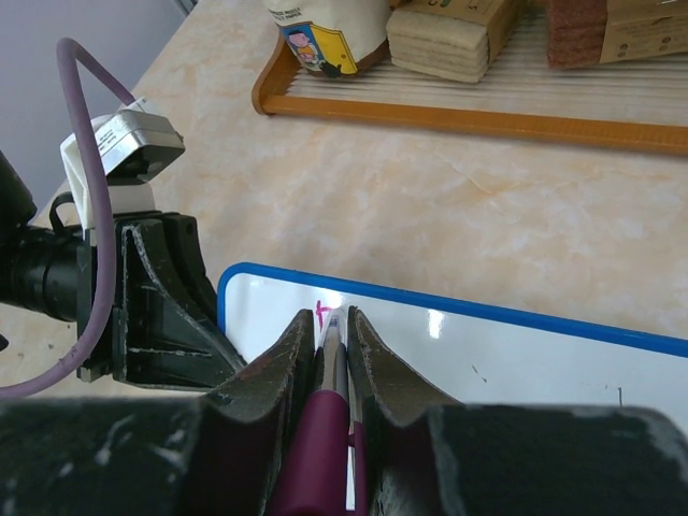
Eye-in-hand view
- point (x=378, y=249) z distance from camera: 38.7 centimeters.
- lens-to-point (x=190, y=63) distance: 62.3 centimeters.
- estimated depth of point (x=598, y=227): 33.1 centimeters.
